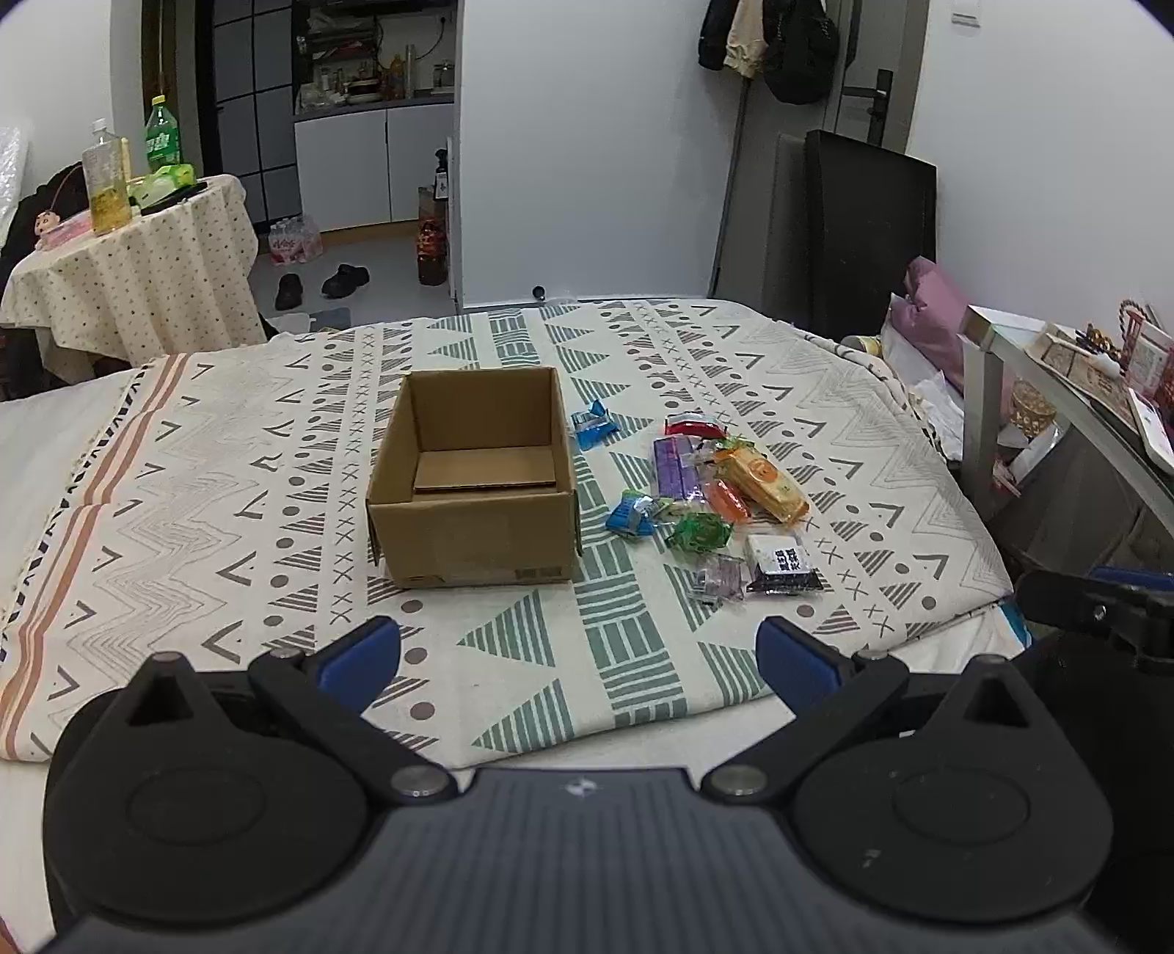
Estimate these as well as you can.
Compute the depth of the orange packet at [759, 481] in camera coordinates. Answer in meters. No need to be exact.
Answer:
0.51 m
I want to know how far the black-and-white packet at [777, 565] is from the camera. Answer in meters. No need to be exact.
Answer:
0.44 m
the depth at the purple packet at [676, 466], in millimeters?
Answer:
544 mm
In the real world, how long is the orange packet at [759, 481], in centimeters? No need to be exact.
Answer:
11 cm
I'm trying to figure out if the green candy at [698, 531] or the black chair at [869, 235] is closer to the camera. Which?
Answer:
The green candy
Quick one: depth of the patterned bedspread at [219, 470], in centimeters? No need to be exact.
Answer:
54 cm
